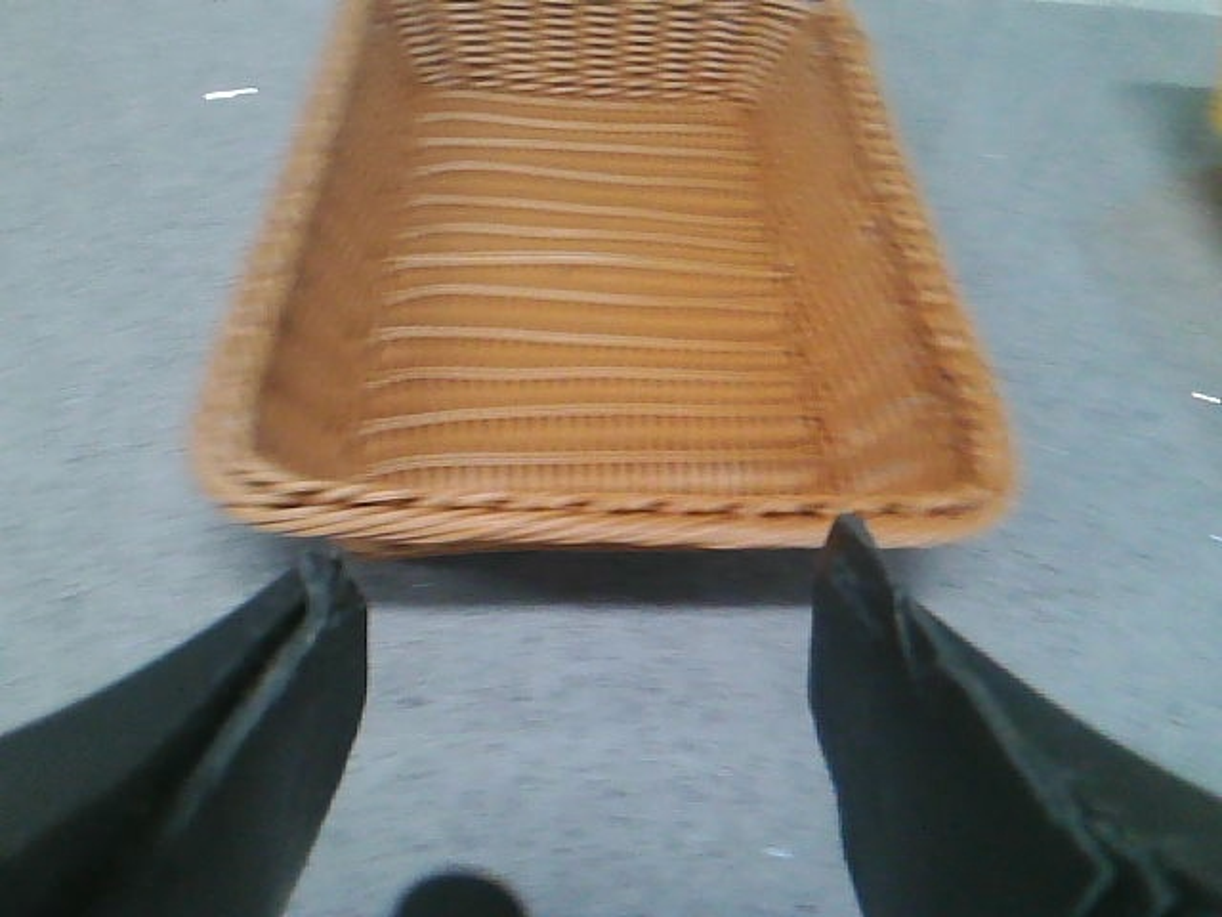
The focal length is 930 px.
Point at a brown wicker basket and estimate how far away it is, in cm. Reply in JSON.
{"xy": [596, 285], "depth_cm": 39.7}
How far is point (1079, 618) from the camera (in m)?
0.329
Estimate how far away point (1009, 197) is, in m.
0.498
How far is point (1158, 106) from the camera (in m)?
0.580
